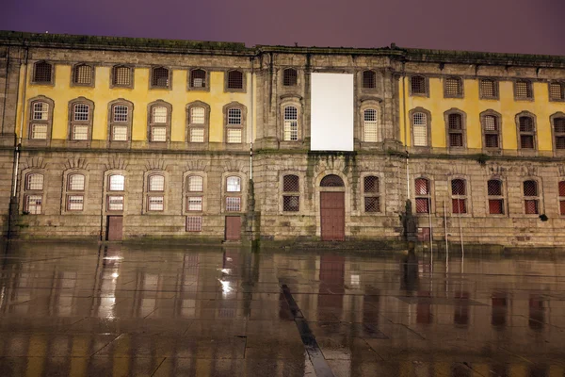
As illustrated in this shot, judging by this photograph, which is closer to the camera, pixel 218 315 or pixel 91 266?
pixel 218 315

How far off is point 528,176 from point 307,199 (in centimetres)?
1750

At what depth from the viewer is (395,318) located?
670cm

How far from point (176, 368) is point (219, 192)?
79.5ft

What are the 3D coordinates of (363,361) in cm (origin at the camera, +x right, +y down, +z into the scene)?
(97, 205, 457)

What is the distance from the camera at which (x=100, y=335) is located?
5336 mm

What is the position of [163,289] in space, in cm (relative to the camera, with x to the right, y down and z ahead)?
(-274, 233, 888)

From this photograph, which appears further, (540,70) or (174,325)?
(540,70)

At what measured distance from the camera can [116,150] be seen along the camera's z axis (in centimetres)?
2772

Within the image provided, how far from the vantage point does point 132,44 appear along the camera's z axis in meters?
28.1

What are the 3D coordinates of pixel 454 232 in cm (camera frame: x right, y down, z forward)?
(1278, 326, 2869)

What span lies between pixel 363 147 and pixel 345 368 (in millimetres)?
24531

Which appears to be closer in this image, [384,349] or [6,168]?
[384,349]

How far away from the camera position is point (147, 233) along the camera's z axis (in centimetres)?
2739

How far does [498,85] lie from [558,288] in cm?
2441

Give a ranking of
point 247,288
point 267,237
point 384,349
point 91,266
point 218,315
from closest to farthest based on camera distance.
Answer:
point 384,349
point 218,315
point 247,288
point 91,266
point 267,237

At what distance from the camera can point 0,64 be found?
27281 millimetres

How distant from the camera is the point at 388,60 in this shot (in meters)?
28.2

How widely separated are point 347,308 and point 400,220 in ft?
68.9

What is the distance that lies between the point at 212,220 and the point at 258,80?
35.7ft

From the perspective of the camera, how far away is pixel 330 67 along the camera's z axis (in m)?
28.2

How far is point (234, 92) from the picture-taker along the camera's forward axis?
28781 mm

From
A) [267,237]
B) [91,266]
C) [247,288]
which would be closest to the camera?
[247,288]
